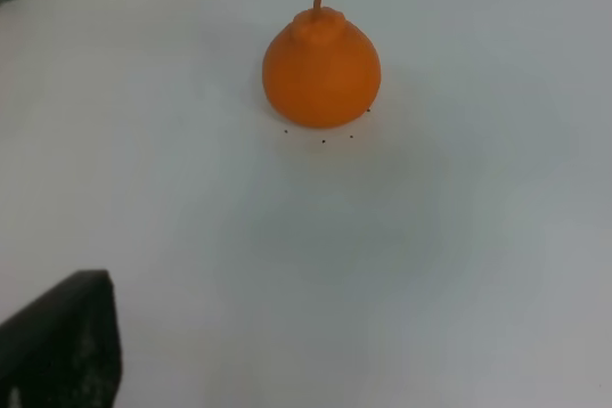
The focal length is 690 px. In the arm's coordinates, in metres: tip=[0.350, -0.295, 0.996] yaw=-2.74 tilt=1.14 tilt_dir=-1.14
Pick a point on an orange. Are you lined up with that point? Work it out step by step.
Orange: pixel (323, 70)
Where the gripper would land, going straight down: below the picture
Error right in the picture ~ -0.019 m
Error up in the picture ~ 0.287 m
Picture right, in the arm's axes = (cos(yaw), sin(yaw)) = (cos(-2.74), sin(-2.74)) = (-0.920, -0.391)
Picture up, in the arm's axes = (-sin(yaw), cos(yaw)) = (0.391, -0.920)
Move = error right * picture right + error up * picture up = -0.019 * (-0.920, -0.391) + 0.287 * (0.391, -0.920) = (0.130, -0.257) m
New position = tip + move = (0.350, -0.295) + (0.130, -0.257) = (0.480, -0.552) m
Length of the move = sqrt(0.130**2 + (-0.257)**2) = 0.288 m
Lined up (within 0.02 m)? 0.288 >= 0.02, so no
